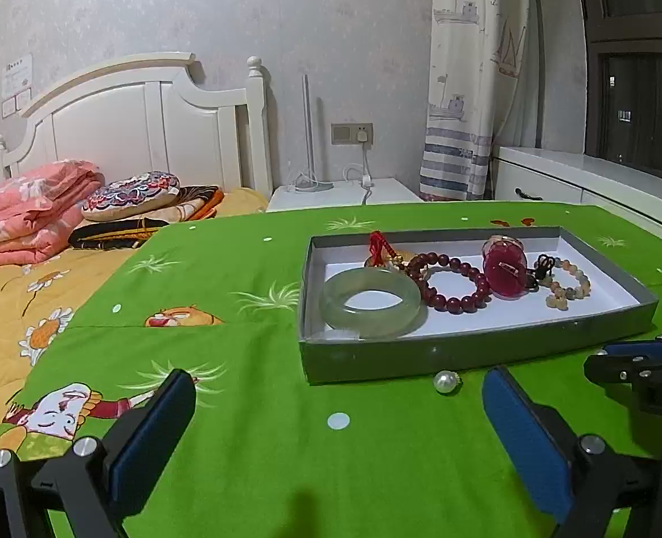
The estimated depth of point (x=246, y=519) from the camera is 126 mm.
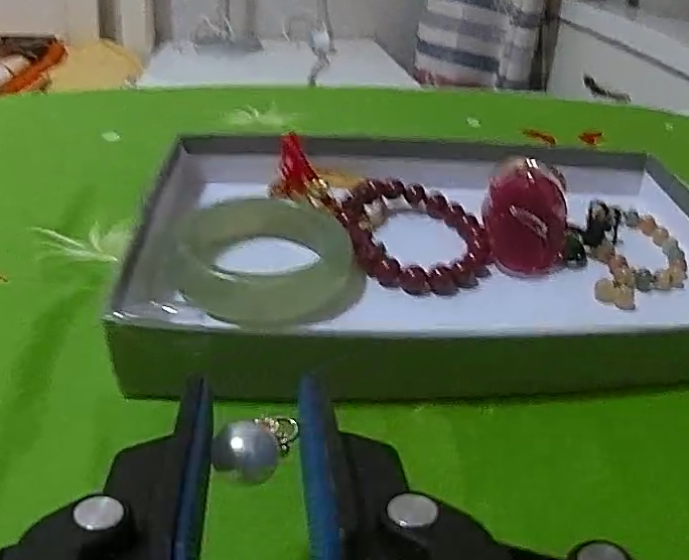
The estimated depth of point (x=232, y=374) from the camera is 197 mm.
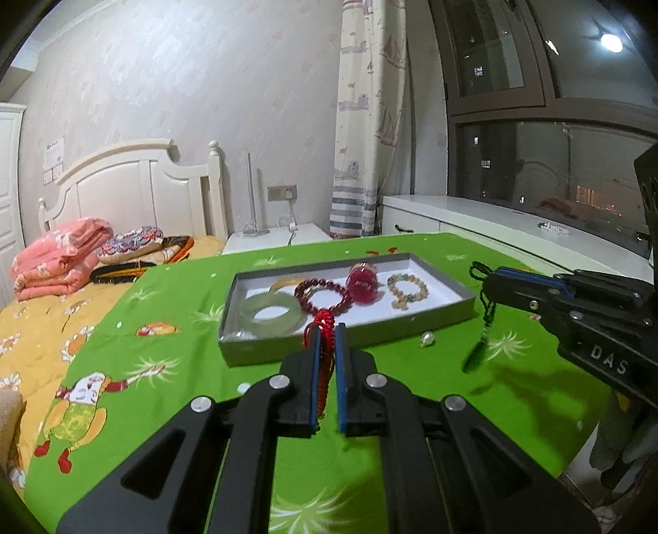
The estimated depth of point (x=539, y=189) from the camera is 694 mm.
